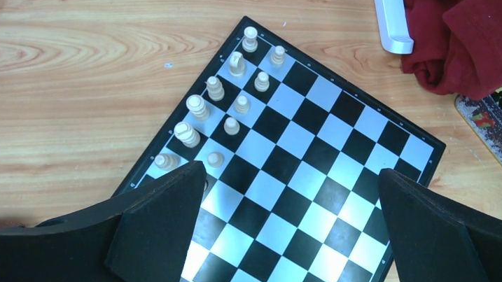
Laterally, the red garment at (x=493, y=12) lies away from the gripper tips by 18 centimetres right.
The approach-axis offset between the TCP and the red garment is 18 centimetres.
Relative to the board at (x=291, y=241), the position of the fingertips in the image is higher.
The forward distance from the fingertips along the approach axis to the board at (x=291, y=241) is 3 centimetres.
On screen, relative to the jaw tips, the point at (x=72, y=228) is lower.
